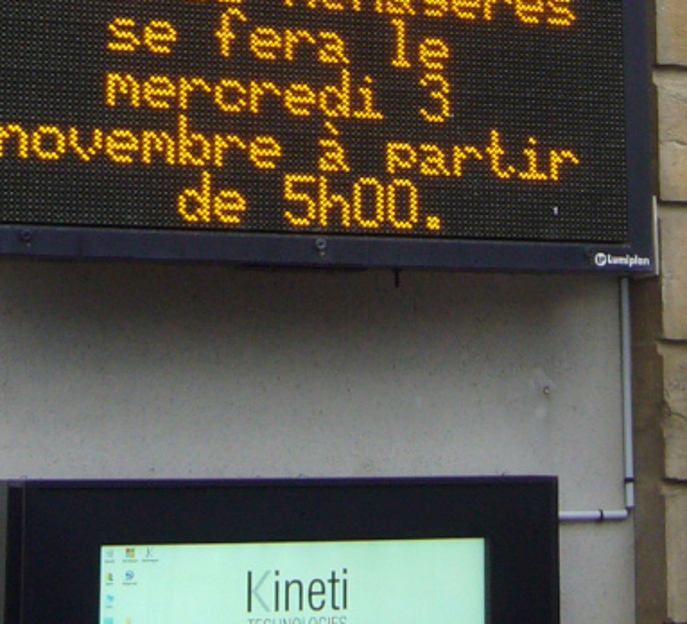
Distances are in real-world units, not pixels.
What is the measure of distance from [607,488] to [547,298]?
60cm

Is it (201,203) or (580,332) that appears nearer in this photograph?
(201,203)

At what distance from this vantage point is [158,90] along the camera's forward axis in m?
4.47

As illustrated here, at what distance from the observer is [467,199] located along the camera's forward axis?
15.4 ft

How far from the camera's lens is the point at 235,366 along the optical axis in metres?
5.09

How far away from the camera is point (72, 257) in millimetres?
4419

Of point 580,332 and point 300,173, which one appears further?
point 580,332

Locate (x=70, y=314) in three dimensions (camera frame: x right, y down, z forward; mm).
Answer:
(-740, 6, 4952)

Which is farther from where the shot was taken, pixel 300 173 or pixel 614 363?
pixel 614 363

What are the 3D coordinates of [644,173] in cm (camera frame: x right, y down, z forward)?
(83, -38, 492)

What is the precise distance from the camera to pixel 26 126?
4.41 m

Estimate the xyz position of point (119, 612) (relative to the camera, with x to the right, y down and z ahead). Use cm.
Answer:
(-57, 77, 471)

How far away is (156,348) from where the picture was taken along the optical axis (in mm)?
5017

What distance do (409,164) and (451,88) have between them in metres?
0.23

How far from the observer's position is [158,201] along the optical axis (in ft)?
14.6

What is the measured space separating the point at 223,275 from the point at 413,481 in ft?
2.58

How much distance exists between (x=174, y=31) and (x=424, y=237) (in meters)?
0.83

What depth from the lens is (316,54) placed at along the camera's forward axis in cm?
460

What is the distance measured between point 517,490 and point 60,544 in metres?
1.28

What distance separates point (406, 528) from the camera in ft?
16.3

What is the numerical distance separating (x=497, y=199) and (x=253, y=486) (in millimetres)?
1001
